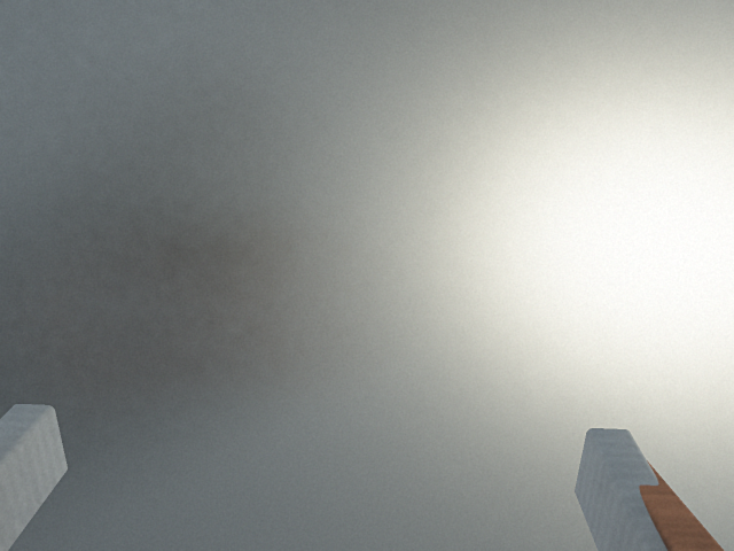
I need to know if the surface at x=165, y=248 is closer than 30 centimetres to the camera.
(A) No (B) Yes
(B) Yes
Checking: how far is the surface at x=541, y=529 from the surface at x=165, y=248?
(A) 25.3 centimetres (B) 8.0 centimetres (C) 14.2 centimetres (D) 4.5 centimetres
(C) 14.2 centimetres
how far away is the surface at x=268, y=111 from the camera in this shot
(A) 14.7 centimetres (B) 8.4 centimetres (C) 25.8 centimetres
(A) 14.7 centimetres
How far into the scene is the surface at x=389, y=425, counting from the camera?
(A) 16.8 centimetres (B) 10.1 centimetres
(A) 16.8 centimetres
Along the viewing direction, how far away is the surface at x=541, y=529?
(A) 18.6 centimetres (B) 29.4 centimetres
(A) 18.6 centimetres
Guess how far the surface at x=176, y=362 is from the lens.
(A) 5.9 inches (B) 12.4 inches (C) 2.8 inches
(A) 5.9 inches
